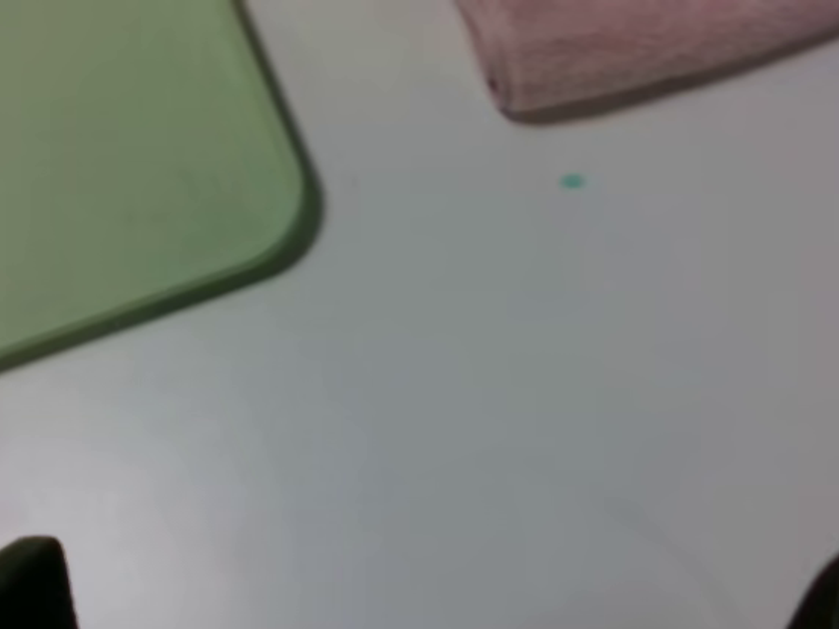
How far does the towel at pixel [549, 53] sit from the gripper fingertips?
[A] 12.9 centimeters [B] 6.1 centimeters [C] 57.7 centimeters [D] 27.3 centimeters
D
